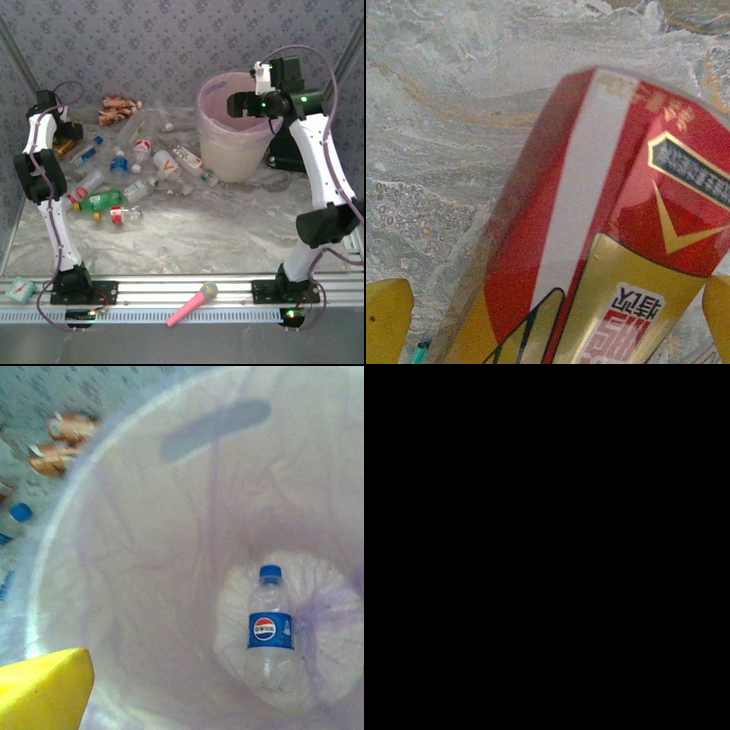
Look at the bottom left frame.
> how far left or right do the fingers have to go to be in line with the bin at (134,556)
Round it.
left 7 centimeters
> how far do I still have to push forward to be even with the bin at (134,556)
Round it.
approximately 14 centimeters
